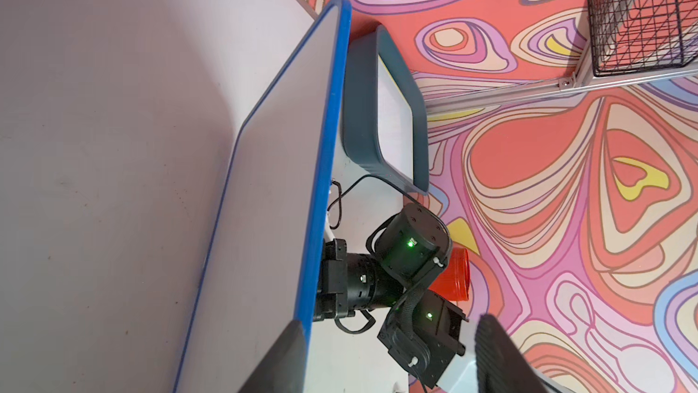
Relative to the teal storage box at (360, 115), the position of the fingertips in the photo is lower.
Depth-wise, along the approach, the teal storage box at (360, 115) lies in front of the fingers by 16.7 inches.
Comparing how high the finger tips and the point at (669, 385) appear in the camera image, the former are higher.
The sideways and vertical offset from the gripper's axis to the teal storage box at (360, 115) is 1.1 inches to the left and 3.0 inches down.
